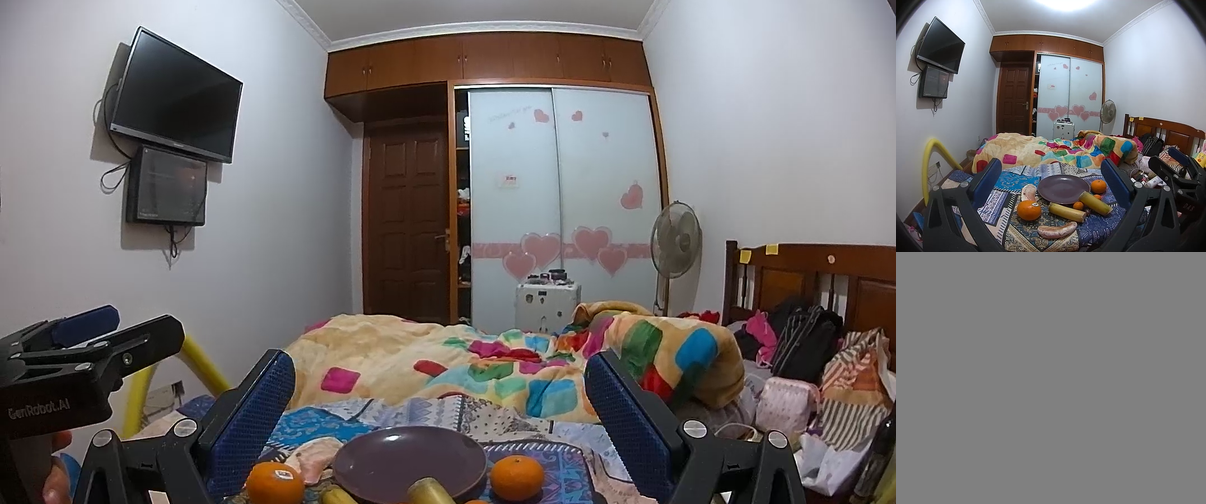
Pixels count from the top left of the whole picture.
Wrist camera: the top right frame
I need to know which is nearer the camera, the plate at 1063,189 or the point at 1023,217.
The point at 1023,217
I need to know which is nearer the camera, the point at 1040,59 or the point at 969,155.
The point at 969,155
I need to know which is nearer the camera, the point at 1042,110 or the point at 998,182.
The point at 998,182
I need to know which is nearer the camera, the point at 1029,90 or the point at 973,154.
The point at 973,154
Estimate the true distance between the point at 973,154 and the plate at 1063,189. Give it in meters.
1.73 m
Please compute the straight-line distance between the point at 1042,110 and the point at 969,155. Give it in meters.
1.59 m
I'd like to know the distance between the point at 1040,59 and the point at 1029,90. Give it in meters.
0.85 m
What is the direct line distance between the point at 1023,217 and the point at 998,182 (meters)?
0.23 m
